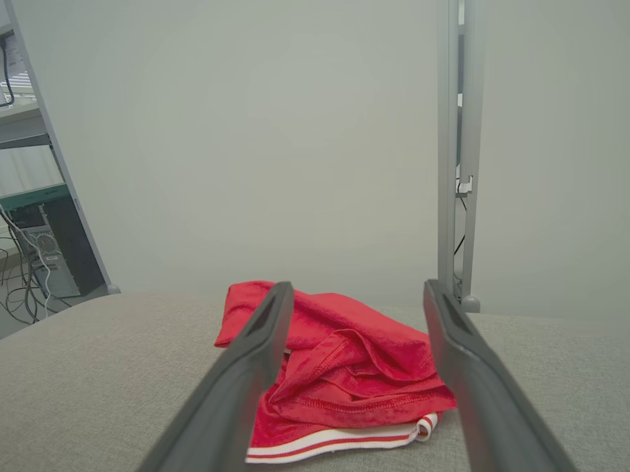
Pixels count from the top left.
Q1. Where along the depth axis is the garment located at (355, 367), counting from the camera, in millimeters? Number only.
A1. 271

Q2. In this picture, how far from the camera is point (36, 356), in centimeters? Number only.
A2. 43

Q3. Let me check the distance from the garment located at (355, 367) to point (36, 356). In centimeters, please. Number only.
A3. 42

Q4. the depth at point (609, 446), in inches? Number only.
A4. 8

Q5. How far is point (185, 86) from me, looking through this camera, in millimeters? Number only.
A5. 732

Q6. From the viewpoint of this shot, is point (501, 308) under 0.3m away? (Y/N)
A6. N

